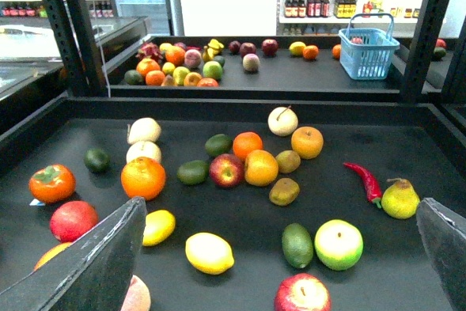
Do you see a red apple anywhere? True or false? true
